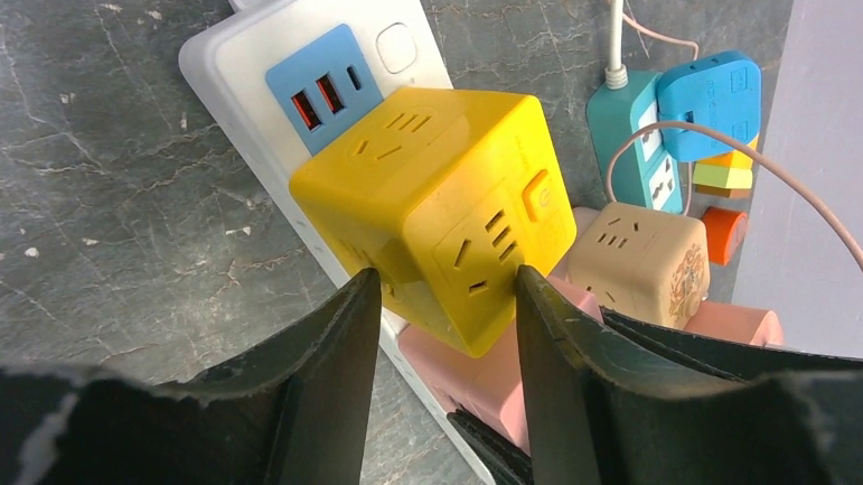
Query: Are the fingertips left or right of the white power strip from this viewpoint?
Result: right
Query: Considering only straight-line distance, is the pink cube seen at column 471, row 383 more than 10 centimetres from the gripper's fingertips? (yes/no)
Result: no
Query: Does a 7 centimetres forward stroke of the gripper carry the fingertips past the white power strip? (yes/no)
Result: yes
